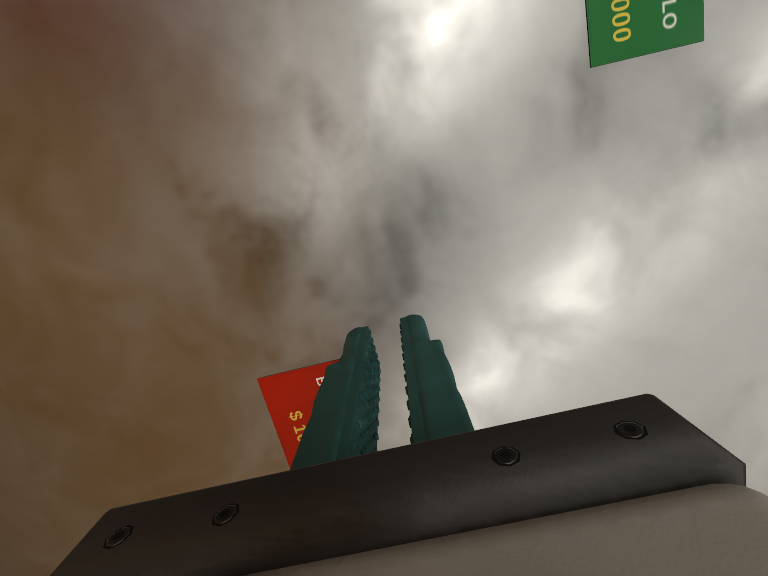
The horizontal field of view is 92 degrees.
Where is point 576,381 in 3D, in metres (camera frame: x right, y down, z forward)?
(0.116, 0.056, 0.223)

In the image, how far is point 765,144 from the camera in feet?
0.623

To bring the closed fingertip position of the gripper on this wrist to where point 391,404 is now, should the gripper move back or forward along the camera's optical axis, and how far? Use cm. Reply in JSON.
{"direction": "forward", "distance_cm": 4.4}

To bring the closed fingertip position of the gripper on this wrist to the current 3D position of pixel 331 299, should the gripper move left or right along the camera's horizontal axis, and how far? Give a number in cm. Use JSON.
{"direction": "left", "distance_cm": 3.3}

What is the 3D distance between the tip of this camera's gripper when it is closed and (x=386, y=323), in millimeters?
33

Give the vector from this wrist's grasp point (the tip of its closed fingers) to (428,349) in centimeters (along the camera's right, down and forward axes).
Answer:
(1.3, -0.5, -4.8)

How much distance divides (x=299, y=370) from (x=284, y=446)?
5.4 cm

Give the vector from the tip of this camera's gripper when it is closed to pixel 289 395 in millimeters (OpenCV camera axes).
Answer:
(-61, 38, 42)

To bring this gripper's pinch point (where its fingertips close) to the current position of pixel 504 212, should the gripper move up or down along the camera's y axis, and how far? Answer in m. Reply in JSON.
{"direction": "up", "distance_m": 0.068}

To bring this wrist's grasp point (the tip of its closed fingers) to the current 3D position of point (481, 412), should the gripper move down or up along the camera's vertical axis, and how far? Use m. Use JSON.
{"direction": "down", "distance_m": 0.049}

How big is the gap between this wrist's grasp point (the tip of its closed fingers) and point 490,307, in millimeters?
67

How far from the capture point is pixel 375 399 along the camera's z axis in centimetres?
14.5

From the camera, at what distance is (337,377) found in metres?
0.133

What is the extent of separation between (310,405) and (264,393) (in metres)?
0.029

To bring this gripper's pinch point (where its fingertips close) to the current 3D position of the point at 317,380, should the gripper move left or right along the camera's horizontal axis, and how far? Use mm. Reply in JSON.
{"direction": "left", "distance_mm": 43}

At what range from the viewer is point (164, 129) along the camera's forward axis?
19.1cm

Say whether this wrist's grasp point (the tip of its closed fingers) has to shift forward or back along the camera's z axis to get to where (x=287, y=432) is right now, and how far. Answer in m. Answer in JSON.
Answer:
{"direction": "forward", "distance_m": 0.049}

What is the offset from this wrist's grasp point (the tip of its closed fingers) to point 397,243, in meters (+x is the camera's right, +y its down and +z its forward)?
(0.005, -0.052, 0.021)

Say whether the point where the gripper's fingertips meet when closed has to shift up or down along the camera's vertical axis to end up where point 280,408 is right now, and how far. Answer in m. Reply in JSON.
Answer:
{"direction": "down", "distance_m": 0.047}
